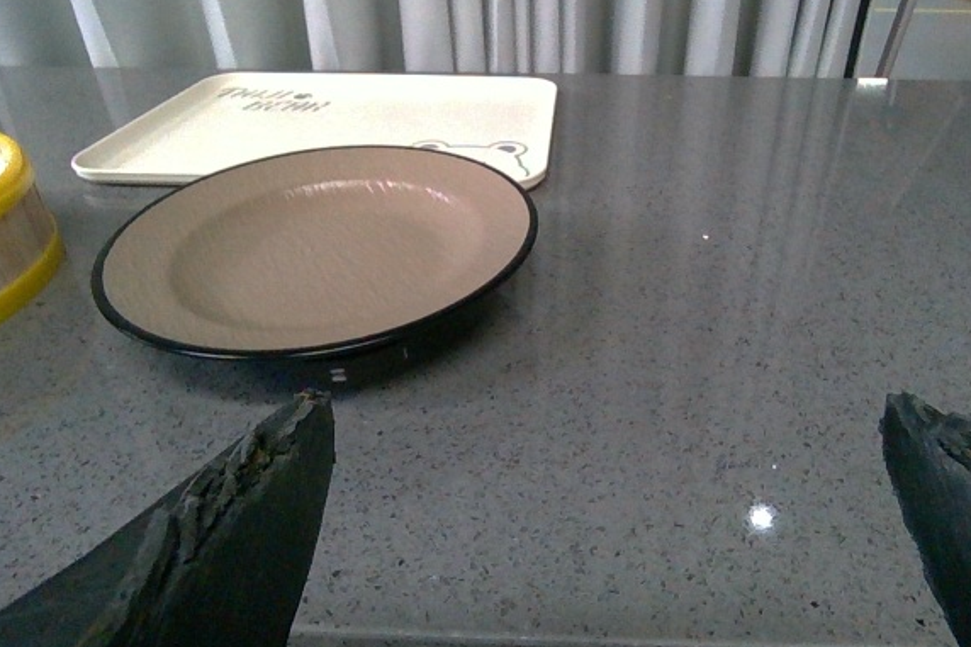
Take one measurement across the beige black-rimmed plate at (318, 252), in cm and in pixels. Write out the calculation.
Physical size ≈ 21.7 cm
Edge pixels: (92, 275), (535, 231)
Size in the image = √((535 − 92)² + (275 − 231)²) = 445 px
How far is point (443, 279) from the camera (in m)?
0.36
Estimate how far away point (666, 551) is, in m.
0.25
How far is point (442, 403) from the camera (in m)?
0.32
